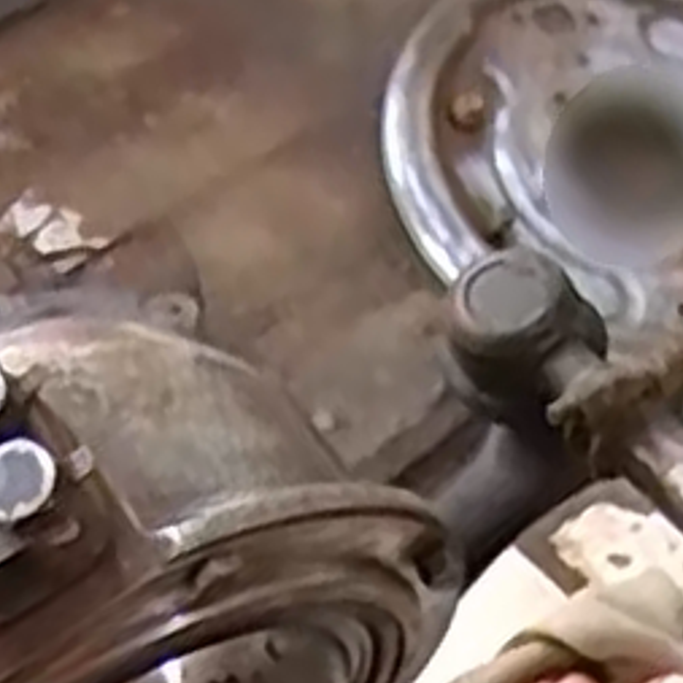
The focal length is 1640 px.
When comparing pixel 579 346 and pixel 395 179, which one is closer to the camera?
pixel 579 346

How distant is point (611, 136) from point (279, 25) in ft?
0.965

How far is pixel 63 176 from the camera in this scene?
992 millimetres

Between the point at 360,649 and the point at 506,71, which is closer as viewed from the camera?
the point at 360,649

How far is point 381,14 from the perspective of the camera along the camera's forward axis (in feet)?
3.665

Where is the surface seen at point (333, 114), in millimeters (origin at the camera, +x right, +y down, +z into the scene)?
(-5, -146, 1053)

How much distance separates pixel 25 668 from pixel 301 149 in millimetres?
698

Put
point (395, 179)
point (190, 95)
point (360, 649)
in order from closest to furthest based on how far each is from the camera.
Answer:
point (360, 649)
point (395, 179)
point (190, 95)

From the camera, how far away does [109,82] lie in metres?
1.066

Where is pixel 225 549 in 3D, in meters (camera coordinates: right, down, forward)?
(-0.026, 0.046, 0.369)

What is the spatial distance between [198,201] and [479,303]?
53.6 cm

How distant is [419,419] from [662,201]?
0.630ft

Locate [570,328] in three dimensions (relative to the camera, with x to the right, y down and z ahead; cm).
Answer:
(6.6, -0.4, 47.8)

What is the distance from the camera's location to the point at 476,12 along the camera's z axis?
0.977 metres

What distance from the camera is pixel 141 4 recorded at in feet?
3.633

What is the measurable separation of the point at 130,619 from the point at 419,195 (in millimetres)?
588

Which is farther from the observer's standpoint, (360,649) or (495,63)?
(495,63)

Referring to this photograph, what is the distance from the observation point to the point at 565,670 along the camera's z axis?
0.366 meters

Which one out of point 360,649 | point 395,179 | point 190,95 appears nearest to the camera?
point 360,649

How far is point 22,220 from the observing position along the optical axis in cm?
96.8

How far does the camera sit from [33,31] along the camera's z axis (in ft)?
3.507

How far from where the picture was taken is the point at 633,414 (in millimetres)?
451

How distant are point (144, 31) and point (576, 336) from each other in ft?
2.205
